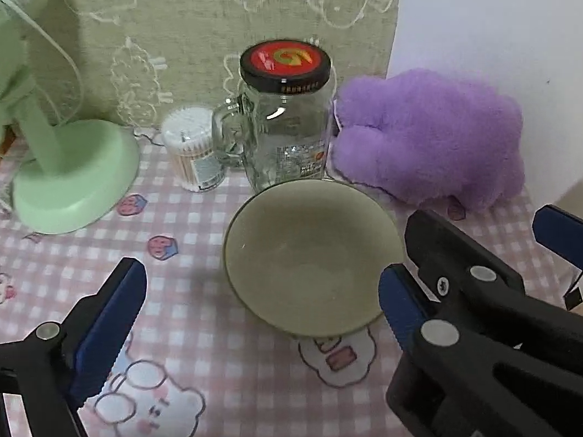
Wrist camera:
1. The cotton swab tub located at (192,145) should sit in the middle of the final image. Adding canvas is not allowed, only trimming: which side, left or right?
Right.
2. Panning which way, left or right, would be a mistake if you want the purple plush toy centred in the shot?
Left.
3. After mirroring the image top-to-bottom, is the cotton swab tub located at (192,145) on the right or left side?
Left.
4. Would turning the camera left reduce the error in centring the purple plush toy?
No.
